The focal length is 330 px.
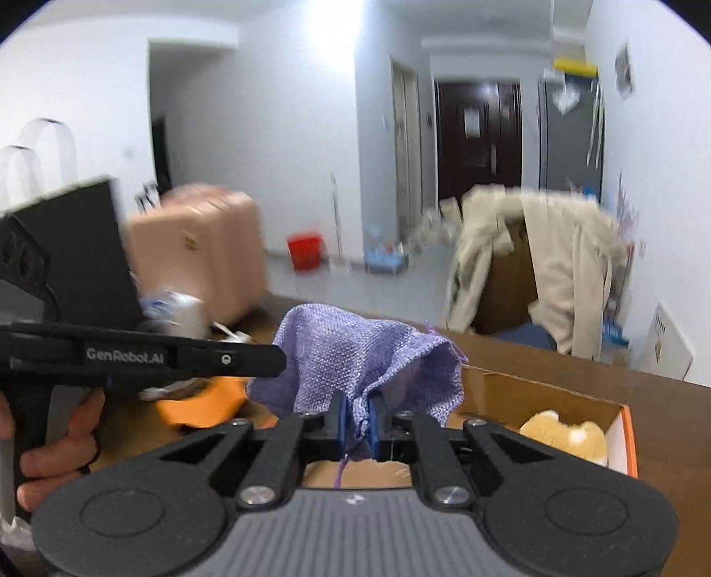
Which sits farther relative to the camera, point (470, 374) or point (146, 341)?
point (470, 374)

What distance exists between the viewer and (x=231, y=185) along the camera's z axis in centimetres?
314.0

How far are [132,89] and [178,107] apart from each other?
1608mm

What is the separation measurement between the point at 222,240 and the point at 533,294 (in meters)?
0.842

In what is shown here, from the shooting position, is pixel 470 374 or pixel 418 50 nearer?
pixel 470 374

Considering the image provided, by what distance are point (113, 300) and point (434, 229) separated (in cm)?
359.8

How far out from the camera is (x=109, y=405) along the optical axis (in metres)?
0.378

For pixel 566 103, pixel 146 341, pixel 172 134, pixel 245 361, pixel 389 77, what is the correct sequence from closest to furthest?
pixel 146 341 → pixel 245 361 → pixel 566 103 → pixel 389 77 → pixel 172 134

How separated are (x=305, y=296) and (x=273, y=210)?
114.7cm

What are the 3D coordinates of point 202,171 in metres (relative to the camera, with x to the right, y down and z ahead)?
(-1.823, -1.755, 3.268)

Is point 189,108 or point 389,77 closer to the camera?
point 389,77

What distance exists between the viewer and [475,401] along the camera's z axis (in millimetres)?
353

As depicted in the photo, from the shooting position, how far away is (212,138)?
117.86 inches

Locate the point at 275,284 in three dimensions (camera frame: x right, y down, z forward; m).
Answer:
(-0.701, -0.315, 2.738)

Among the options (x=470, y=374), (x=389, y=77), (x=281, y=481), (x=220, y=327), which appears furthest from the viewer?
(x=389, y=77)

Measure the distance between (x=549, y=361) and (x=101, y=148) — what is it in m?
2.901

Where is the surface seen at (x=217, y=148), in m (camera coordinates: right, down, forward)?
(-1.535, -1.889, 3.022)

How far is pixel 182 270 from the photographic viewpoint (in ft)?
1.697

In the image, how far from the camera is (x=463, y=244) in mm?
942

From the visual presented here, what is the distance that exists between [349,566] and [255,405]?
0.394 meters

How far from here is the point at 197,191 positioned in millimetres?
533

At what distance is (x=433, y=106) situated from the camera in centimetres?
369.4

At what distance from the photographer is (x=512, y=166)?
11.880 ft
